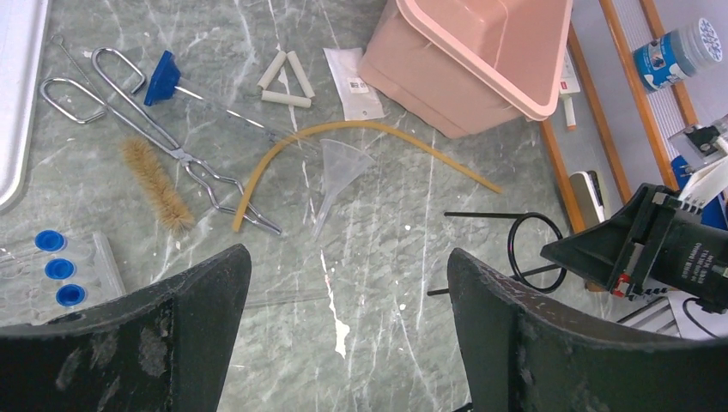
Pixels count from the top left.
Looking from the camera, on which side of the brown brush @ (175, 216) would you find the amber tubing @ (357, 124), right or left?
right
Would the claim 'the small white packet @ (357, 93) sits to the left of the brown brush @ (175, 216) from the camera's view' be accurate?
no
